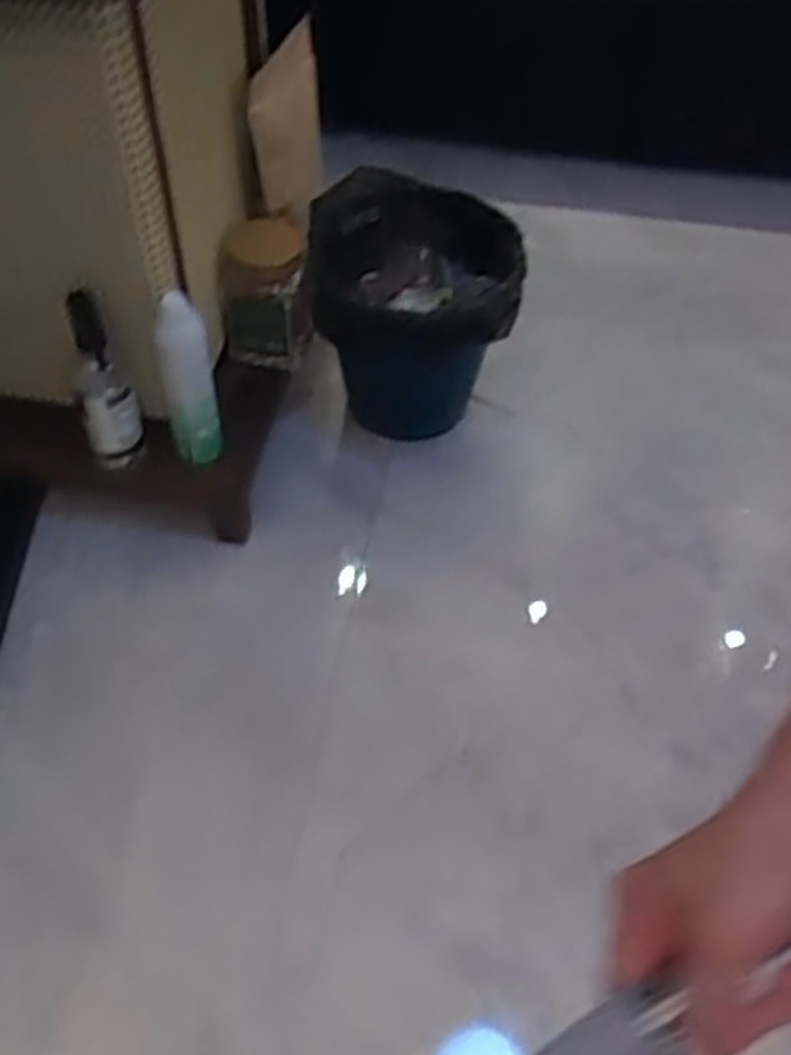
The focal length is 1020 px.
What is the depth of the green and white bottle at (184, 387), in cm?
119.4
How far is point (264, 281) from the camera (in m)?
1.280
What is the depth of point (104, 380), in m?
1.159
